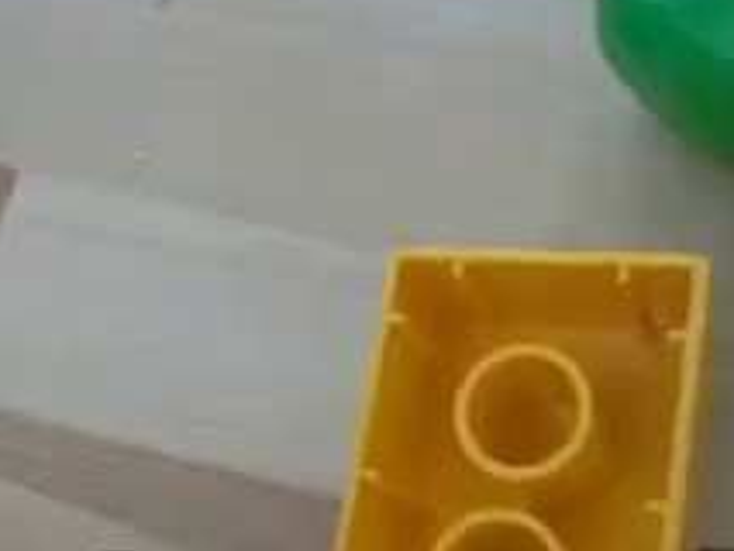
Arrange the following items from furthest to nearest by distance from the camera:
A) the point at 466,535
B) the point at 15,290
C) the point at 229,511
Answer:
1. the point at 15,290
2. the point at 229,511
3. the point at 466,535

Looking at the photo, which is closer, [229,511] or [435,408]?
[435,408]

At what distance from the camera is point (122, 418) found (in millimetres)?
142

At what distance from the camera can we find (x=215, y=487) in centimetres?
13.4

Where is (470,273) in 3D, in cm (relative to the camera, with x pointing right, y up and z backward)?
(1.0, 0.0, -10.8)

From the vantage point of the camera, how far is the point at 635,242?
12.7cm

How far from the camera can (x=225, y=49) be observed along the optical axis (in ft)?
0.516

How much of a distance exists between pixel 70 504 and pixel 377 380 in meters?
0.056

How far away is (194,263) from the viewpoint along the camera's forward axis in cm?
14.7

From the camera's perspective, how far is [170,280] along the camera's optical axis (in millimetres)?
147

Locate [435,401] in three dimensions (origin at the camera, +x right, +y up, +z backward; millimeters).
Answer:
(7, -13, -111)

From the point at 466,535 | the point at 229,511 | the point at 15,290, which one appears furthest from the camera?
the point at 15,290

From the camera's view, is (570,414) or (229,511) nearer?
(570,414)

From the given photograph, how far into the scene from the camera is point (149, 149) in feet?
0.511

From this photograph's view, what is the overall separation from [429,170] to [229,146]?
0.029m

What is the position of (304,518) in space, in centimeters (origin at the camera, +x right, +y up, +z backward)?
(-0.7, -2.9, -12.9)

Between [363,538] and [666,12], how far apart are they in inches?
2.28

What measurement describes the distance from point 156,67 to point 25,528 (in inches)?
2.61

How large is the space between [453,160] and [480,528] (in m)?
0.055

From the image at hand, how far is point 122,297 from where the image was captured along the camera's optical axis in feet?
0.488

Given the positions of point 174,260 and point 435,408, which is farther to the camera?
point 174,260

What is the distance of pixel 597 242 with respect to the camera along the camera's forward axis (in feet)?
0.423
